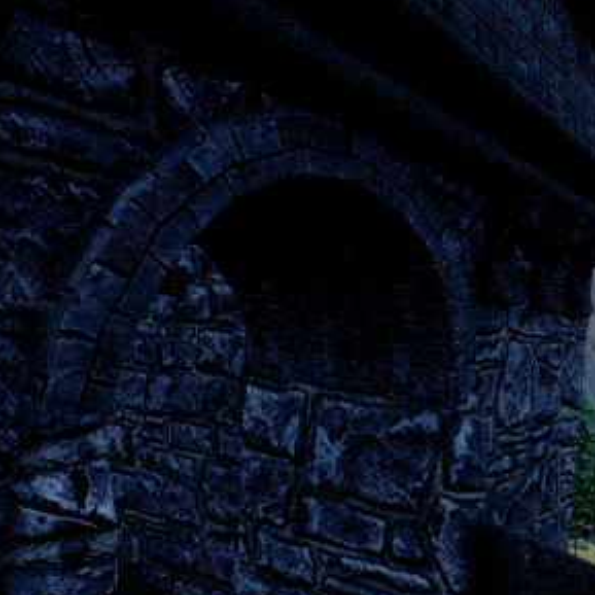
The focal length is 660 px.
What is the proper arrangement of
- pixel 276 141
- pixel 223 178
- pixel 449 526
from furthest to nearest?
pixel 449 526 → pixel 276 141 → pixel 223 178

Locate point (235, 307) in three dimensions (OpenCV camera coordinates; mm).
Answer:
(-721, 189, 8674)

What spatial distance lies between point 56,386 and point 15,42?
44.9 inches

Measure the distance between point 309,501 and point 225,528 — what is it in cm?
345

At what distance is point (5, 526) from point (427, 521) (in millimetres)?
3244

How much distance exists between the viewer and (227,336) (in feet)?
28.7

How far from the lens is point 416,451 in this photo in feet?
16.1

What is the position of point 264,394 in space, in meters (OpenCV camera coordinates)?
(-0.27, 0.90, 6.01)

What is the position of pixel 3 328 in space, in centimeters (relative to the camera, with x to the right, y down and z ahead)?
(-97, 13, 243)

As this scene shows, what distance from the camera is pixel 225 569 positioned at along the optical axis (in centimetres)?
858

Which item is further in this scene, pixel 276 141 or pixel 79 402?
pixel 276 141

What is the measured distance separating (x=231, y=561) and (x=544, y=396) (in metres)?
4.74

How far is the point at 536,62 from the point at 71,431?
376cm

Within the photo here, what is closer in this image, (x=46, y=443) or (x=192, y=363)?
(x=46, y=443)

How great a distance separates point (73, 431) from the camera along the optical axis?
2.52m

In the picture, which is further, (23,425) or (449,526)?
(449,526)

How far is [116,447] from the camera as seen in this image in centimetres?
1024

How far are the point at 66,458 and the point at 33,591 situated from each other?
462 millimetres

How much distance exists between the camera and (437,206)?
4.54 metres

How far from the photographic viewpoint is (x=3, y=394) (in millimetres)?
2426

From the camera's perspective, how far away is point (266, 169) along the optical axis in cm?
322

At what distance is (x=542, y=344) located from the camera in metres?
6.11

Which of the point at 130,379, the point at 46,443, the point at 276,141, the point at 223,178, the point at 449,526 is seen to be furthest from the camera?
the point at 130,379
